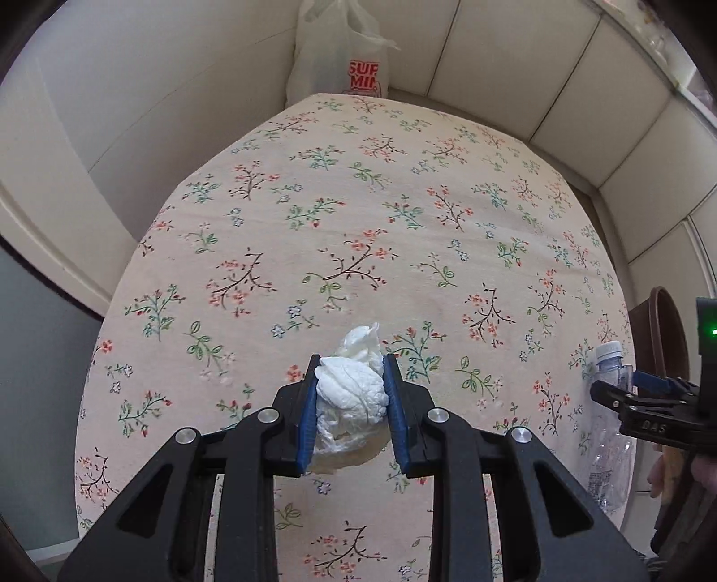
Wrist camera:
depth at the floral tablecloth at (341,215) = 238 mm
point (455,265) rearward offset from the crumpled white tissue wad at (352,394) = 133 mm
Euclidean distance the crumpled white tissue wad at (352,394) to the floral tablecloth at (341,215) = 176 mm
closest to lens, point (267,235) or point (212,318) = Point (212,318)
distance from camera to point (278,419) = 74 mm
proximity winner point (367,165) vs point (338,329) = Point (338,329)
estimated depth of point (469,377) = 193 mm
